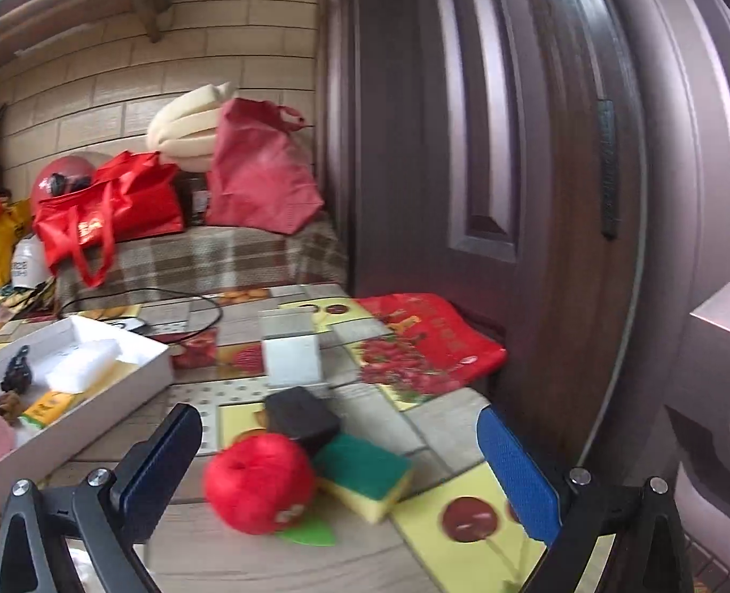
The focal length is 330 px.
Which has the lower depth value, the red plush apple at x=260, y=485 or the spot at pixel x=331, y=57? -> the red plush apple at x=260, y=485
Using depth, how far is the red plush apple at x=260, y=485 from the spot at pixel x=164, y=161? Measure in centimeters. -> 83.5cm
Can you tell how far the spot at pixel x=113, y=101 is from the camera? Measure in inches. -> 28.0in
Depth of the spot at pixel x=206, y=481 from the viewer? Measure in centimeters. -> 15.4cm
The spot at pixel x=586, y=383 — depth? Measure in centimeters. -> 29.1cm
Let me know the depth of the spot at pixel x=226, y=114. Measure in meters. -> 0.606m
